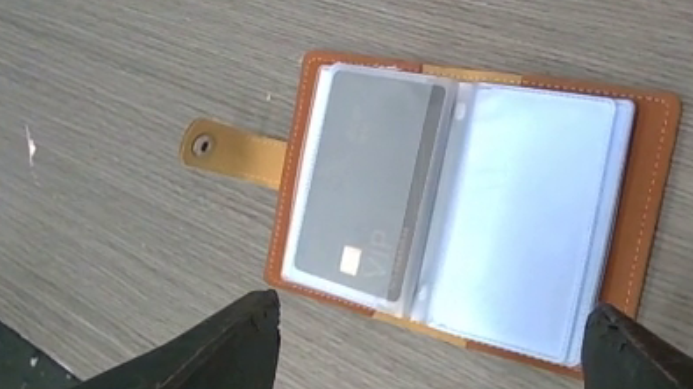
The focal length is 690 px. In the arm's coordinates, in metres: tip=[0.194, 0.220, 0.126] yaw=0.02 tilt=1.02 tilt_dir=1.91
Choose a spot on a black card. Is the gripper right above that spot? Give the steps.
Black card: pixel (376, 146)
Going straight down, the gripper lands at: (561, 302)
Offset right in the picture ≈ -0.074 m
Offset up in the picture ≈ 0.060 m
Picture right, in the arm's axes = (cos(yaw), sin(yaw)) = (cos(0.02), sin(0.02)) = (1.000, 0.020)
Picture up, in the arm's axes = (-sin(yaw), cos(yaw)) = (-0.020, 1.000)
Move = offset right * picture right + offset up * picture up = -0.074 * (1.000, 0.020) + 0.060 * (-0.020, 1.000) = (-0.075, 0.059) m
Target = tip + move = (0.194, 0.220) + (-0.075, 0.059) = (0.119, 0.279) m
Distance to move = sqrt((-0.075)^2 + 0.059^2) = 0.095 m
Lined up (within 0.02 m)? 0.095 >= 0.02, so no
